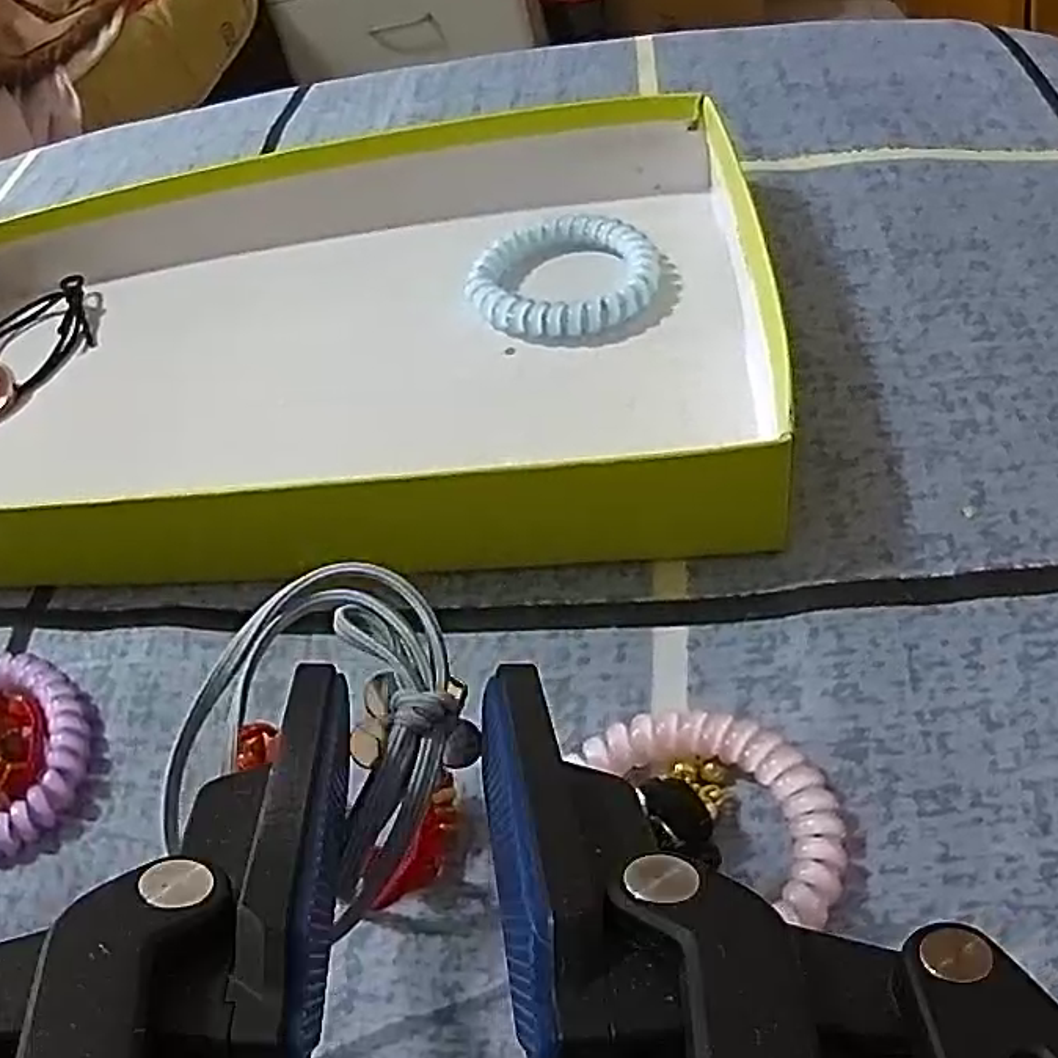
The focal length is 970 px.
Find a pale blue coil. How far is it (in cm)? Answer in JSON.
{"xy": [495, 275], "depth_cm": 26.7}
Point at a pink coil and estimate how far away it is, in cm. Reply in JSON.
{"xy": [634, 749], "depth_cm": 16.0}
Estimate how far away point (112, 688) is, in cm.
20.5
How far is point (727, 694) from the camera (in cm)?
16.9
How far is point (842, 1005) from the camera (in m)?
0.062
